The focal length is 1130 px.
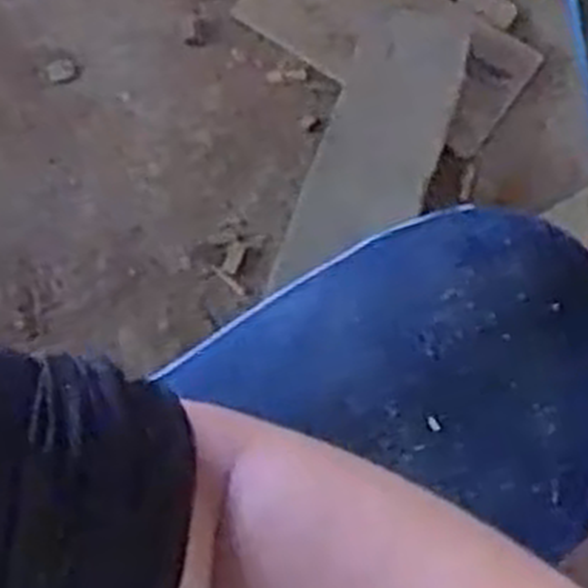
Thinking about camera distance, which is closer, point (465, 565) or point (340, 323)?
point (465, 565)

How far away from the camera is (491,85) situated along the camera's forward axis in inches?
54.41

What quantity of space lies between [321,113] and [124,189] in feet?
0.824

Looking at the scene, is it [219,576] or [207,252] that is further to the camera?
[207,252]

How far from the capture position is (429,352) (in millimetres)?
540

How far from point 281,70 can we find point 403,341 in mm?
885

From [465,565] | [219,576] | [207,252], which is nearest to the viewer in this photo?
[465,565]

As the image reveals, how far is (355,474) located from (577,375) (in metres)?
0.227

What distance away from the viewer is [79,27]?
4.588 feet

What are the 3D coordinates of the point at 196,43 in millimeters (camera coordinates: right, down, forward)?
(-121, -312, 1397)

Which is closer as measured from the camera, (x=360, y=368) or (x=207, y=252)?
(x=360, y=368)

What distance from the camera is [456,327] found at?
542 mm

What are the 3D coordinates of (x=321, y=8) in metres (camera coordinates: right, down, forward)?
(0.035, -0.355, 1.392)

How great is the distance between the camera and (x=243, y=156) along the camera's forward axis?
1335mm

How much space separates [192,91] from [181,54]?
59 mm

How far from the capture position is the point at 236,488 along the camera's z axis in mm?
339

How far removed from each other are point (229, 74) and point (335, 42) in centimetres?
13.6

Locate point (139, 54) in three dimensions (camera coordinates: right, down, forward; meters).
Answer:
(-0.191, -0.296, 1.389)

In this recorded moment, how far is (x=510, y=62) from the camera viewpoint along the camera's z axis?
137.7cm

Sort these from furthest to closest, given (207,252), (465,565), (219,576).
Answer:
(207,252) > (219,576) > (465,565)

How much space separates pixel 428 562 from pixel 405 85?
3.485 feet

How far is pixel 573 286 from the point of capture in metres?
0.553

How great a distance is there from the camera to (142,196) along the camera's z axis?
4.365ft
